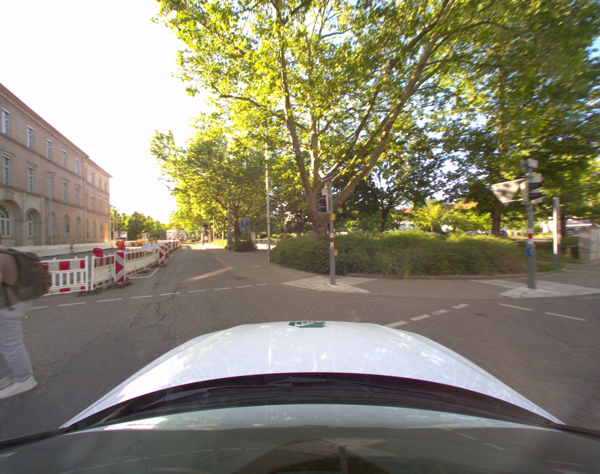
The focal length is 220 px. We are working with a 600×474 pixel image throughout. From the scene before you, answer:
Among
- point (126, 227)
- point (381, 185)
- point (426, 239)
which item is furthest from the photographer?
point (126, 227)

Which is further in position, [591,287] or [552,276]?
[552,276]

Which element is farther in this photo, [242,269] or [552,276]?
[242,269]

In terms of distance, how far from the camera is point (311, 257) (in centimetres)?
935

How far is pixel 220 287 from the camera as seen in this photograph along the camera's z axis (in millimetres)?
7402

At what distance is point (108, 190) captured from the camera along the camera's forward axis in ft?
141

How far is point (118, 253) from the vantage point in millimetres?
7523

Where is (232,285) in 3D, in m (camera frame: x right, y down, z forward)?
(-2.48, 1.68, 7.73)

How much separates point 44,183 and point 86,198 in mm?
12074

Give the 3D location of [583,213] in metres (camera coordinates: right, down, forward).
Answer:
(23.63, -1.81, 18.96)

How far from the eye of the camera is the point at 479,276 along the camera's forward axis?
7280mm

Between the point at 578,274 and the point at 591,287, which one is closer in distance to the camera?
the point at 591,287

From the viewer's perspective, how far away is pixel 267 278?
8718 millimetres

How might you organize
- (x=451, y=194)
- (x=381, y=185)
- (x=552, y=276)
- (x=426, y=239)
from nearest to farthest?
(x=552, y=276) < (x=426, y=239) < (x=451, y=194) < (x=381, y=185)

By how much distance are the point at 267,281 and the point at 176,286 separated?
3044mm

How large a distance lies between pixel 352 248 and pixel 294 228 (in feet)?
172

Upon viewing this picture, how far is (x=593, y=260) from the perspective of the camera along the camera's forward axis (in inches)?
419

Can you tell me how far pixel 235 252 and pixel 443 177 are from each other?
60.5 ft

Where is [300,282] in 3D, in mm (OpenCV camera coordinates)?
(-125, 1611, 7907)

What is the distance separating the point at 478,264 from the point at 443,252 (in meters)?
1.07

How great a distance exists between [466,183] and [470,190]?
4.84ft

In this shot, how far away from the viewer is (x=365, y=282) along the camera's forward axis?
7.31 meters

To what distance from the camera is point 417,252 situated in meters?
7.87
